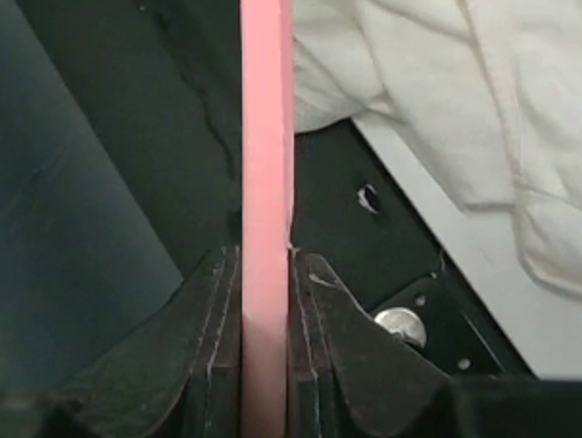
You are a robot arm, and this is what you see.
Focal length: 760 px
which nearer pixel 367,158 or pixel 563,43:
Pixel 563,43.
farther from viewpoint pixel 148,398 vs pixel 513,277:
Pixel 513,277.
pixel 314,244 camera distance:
0.441 metres.
